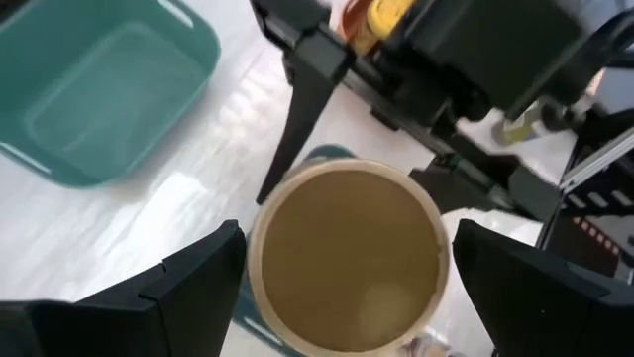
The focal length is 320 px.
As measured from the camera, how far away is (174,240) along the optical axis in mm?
356

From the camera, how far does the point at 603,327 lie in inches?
2.18

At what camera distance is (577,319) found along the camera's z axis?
2.37 inches

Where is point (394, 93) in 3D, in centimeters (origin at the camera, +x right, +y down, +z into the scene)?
(3.6, -4.2, 15.5)

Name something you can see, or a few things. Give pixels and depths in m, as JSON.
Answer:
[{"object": "tan lid", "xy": [347, 259], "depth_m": 0.102}]

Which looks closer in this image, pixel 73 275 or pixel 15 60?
pixel 15 60

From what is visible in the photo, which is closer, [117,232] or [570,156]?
[117,232]

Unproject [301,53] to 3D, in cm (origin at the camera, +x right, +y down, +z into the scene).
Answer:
(-0.8, -5.6, 14.0)

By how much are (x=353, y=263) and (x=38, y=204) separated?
36.9 centimetres

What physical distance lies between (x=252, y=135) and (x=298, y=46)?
10.61 inches

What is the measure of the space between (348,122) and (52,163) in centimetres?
33.3

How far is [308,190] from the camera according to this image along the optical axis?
0.098m

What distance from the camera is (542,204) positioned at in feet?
0.529

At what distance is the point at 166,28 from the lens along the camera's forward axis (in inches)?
13.97

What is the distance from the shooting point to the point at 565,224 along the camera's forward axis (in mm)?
1692

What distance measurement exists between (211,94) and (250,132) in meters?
0.065

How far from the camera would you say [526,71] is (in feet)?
0.339

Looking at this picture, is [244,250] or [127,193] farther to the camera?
[127,193]
